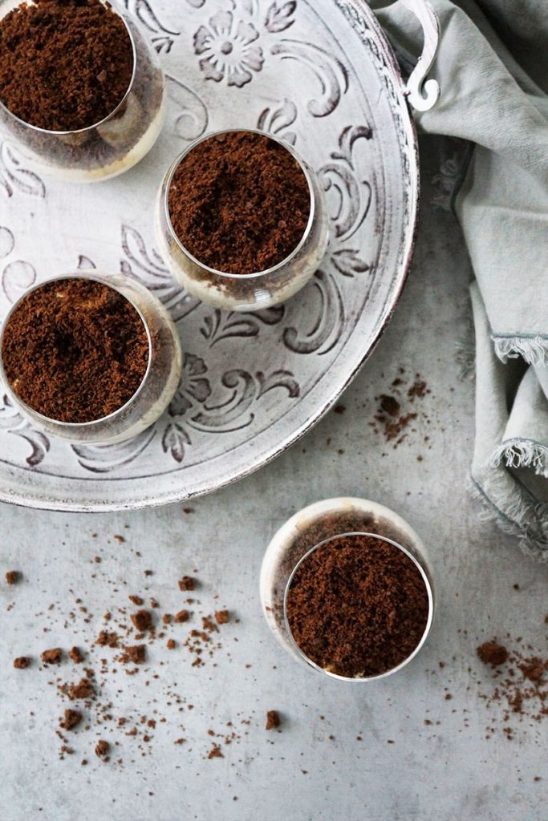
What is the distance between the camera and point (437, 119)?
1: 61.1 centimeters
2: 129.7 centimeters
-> 1
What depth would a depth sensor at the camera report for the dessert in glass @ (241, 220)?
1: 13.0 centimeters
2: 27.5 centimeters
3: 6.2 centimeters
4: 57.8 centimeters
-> 4
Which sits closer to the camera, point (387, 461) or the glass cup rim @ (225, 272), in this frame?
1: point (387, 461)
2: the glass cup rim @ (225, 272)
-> 2
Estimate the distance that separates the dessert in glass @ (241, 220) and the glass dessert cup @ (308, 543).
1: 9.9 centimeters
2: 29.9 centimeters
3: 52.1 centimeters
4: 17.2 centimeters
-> 4
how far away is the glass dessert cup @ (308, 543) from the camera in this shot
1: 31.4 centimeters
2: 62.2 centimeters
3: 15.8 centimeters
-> 2
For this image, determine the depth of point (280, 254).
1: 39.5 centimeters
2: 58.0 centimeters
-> 2
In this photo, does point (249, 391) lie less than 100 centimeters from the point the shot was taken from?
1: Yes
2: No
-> 1
